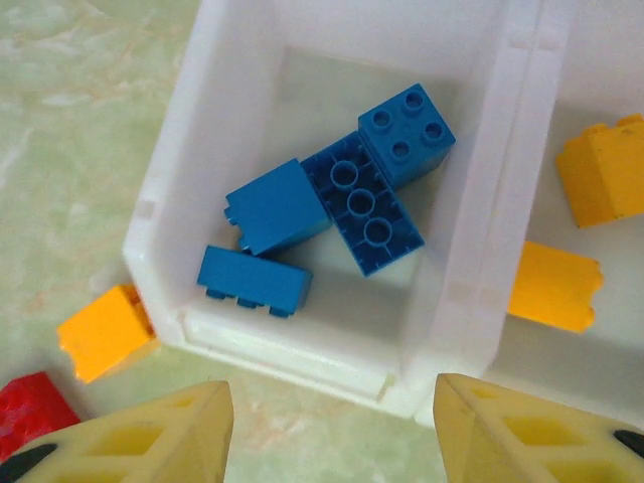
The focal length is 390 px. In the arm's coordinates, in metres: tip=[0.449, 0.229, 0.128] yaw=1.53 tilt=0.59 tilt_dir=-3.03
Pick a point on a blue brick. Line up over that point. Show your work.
Blue brick: pixel (278, 211)
Where the gripper would land: (349, 354)
Gap right in the picture ≈ -0.031 m
Gap up in the picture ≈ 0.063 m
Picture right, in the arm's axes = (cos(yaw), sin(yaw)) = (cos(1.53), sin(1.53)) = (0.041, 0.999)
Picture up, in the arm's axes = (-sin(yaw), cos(yaw)) = (-0.999, 0.041)
Move = gap right × picture right + gap up × picture up = -0.031 × (0.041, 0.999) + 0.063 × (-0.999, 0.041) = (-0.064, -0.028) m
Target = tip + move = (0.449, 0.229) + (-0.064, -0.028) = (0.385, 0.201) m
Length of the move = √((-0.064)² + (-0.028)²) = 0.070 m
Lined up before moving (within 0.02 m)? 0.070 ≥ 0.02, so no
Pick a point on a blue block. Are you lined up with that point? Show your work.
Blue block: pixel (406, 135)
Where the gripper would land: (349, 354)
Gap right in the picture ≈ 0.028 m
Gap up in the picture ≈ 0.092 m
Picture right, in the arm's axes = (cos(yaw), sin(yaw)) = (cos(1.53), sin(1.53)) = (0.041, 0.999)
Picture up, in the arm's axes = (-sin(yaw), cos(yaw)) = (-0.999, 0.041)
Move = gap right × picture right + gap up × picture up = 0.028 × (0.041, 0.999) + 0.092 × (-0.999, 0.041) = (-0.091, 0.032) m
Target = tip + move = (0.449, 0.229) + (-0.091, 0.032) = (0.358, 0.261) m
Length of the move = √((-0.091)² + 0.032²) = 0.096 m
Lined up (within 0.02 m)? 0.096 ≥ 0.02, so no
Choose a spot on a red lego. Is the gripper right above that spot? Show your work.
Red lego: pixel (34, 410)
Where the gripper would land: (349, 354)
Gap right in the picture ≈ -0.163 m
Gap up in the picture ≈ -0.030 m
Picture right, in the arm's axes = (cos(yaw), sin(yaw)) = (cos(1.53), sin(1.53)) = (0.041, 0.999)
Picture up, in the arm's axes = (-sin(yaw), cos(yaw)) = (-0.999, 0.041)
Move = gap right × picture right + gap up × picture up = -0.163 × (0.041, 0.999) + (-0.030) × (-0.999, 0.041) = (0.023, -0.164) m
Target = tip + move = (0.449, 0.229) + (0.023, -0.164) = (0.472, 0.065) m
Length of the move = √(0.023² + (-0.164)²) = 0.166 m
Lined up (within 0.02 m)? 0.166 ≥ 0.02, so no
